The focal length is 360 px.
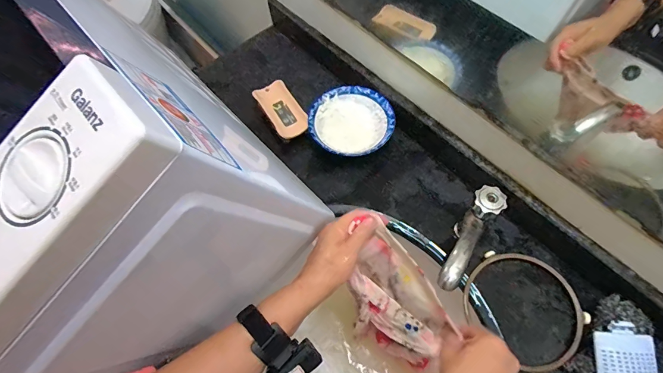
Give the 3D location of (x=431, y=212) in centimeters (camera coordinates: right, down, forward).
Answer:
(16.1, 4.1, 57.1)

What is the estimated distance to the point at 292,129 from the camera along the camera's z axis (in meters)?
0.613

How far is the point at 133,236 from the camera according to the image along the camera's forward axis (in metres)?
0.231

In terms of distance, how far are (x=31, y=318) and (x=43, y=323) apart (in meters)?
0.012

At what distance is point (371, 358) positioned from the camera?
567mm

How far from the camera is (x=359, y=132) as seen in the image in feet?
2.035

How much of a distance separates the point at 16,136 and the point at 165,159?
0.295ft

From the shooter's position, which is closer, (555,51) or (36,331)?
(36,331)

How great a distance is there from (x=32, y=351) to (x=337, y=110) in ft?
1.675

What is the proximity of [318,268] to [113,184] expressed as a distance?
249 millimetres

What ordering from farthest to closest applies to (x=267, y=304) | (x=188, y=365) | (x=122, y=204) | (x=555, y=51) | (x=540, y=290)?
(x=555, y=51), (x=540, y=290), (x=267, y=304), (x=188, y=365), (x=122, y=204)

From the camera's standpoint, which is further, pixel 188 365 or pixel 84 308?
pixel 188 365

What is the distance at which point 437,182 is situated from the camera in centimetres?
57.3

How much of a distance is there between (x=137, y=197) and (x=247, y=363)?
229 mm

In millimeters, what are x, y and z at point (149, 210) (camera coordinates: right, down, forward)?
(-114, 15, 226)

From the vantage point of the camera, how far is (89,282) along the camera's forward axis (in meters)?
0.232

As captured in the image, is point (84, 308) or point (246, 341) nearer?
point (84, 308)

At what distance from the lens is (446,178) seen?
1.867 feet

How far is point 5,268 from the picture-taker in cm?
19.7

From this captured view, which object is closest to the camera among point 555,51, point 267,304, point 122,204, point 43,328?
point 122,204

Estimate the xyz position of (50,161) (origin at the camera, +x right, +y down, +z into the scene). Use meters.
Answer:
(-0.155, -0.014, 0.201)

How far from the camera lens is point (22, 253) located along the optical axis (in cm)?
19.6

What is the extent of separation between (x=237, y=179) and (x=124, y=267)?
95mm
